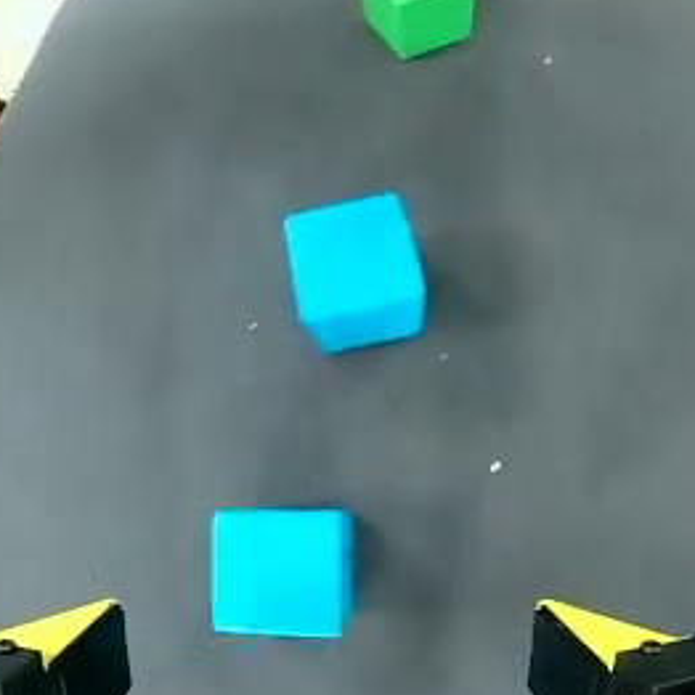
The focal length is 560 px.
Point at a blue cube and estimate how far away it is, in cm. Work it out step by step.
Pixel: (282, 571)
Edge pixels: (210, 572), (354, 572)
Span in pixels = 354 − 210 = 144 px
Actual span ≈ 3.3 cm
Depth = focal length × actual span / span in pixels = 560 × 3.3 / 144 = 12.8 cm
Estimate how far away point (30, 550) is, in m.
0.163
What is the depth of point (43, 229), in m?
0.181
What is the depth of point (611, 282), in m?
0.153
